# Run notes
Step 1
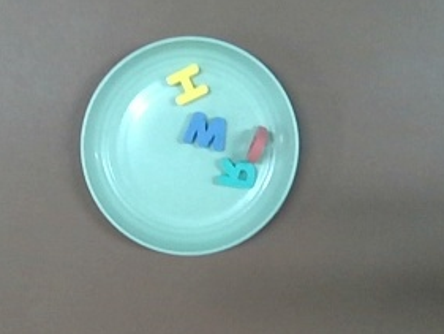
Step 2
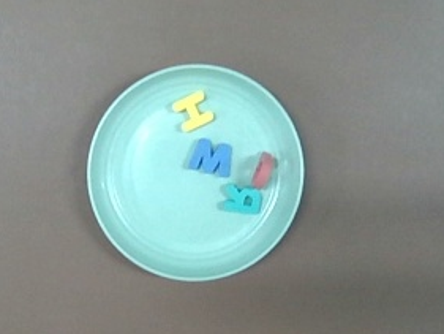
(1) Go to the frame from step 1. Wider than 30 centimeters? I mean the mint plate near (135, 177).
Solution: no
